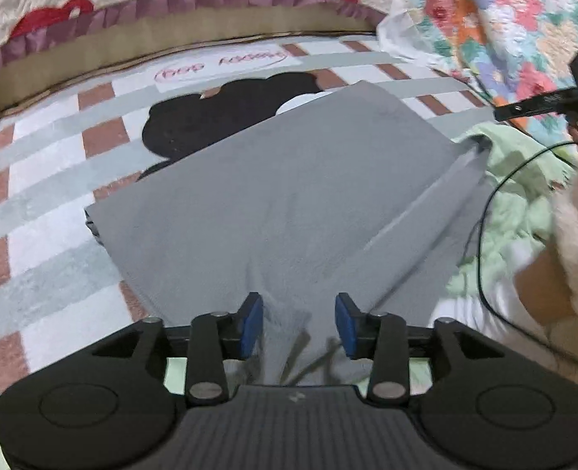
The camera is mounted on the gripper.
Depth check: which is nearer the camera, the point at column 173, row 76 or the grey garment at column 292, row 204? Reply in plain English.
Should be the grey garment at column 292, row 204.

Between the checked blanket at column 42, row 262 and the point at column 324, row 145, what's the distance, in millimeters? Reply in plain English.
Estimated: 389mm.

Report the depth value at the checked blanket at column 42, row 262. (Unit: millimeters) Reply in plain English.
It's roughly 270mm from the lens.

How much is the distance from the point at column 127, row 44 to the grey garment at column 292, row 204, in millimeters? Reply in plain English.
Close to 489mm.

